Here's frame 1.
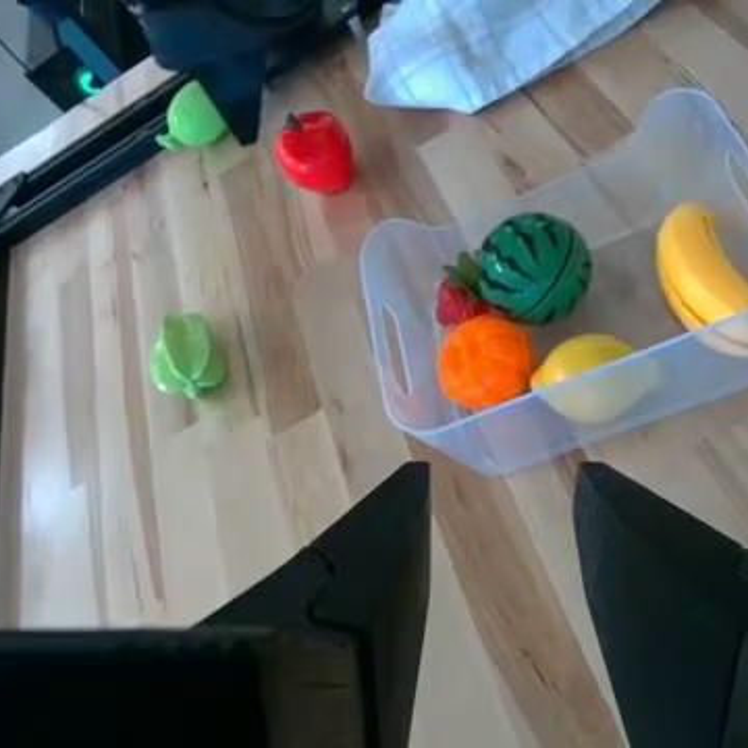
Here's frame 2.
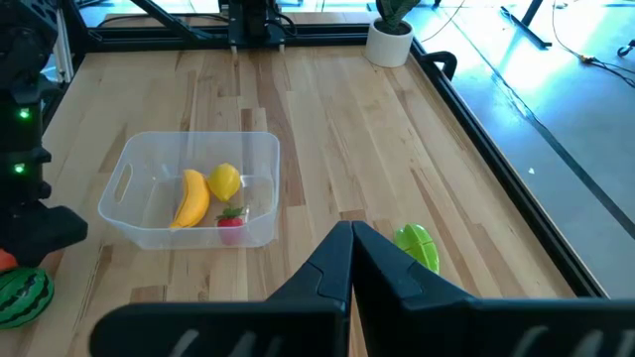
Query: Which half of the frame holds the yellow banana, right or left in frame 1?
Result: right
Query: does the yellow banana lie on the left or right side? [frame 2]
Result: left
